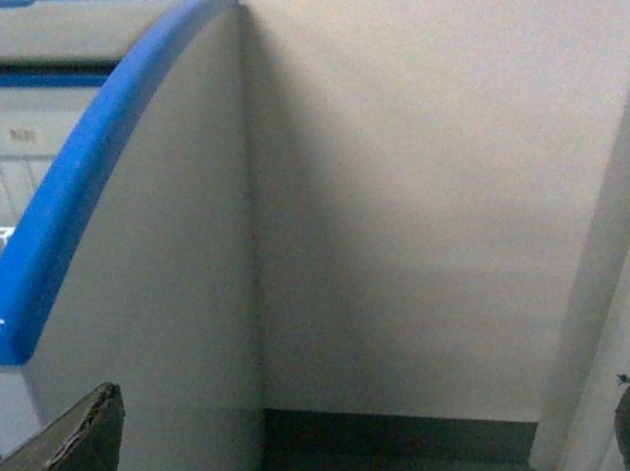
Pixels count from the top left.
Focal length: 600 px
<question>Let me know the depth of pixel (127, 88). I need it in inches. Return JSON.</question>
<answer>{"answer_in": 15.6}</answer>
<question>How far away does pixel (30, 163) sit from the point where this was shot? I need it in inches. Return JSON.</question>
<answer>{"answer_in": 30.1}</answer>
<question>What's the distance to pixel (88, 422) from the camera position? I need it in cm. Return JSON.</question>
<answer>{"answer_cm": 8.5}</answer>
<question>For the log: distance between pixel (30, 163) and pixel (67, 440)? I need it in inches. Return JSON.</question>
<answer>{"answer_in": 30.2}</answer>
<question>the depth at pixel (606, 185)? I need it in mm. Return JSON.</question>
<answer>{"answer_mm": 759}</answer>
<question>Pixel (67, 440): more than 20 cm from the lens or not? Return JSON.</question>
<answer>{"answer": false}</answer>
